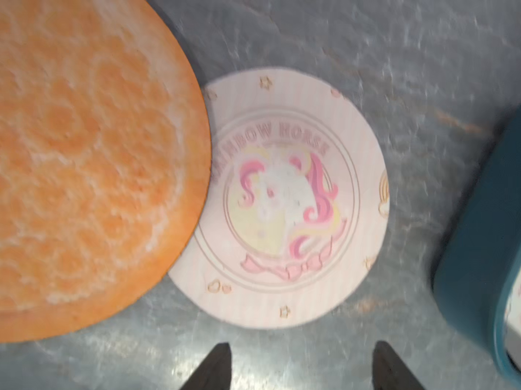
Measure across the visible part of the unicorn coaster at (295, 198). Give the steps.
Real span ≈ 18.3 cm
Edges: (263, 328), (311, 76)
Span in the image = √((311 − 263)² + (328 − 76)²) = 257 px
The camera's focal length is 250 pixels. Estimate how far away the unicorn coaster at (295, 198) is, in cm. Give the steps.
Depth = focal length × real span ÷ span in the image = 250 × 18.3 ÷ 257 = 17.8 cm
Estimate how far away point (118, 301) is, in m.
0.158
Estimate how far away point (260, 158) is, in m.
0.181
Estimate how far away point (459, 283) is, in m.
0.190
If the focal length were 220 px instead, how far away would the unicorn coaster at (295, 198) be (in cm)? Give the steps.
Depth = focal length × real span ÷ span in the image = 220 × 18.3 ÷ 257 = 15.7 cm
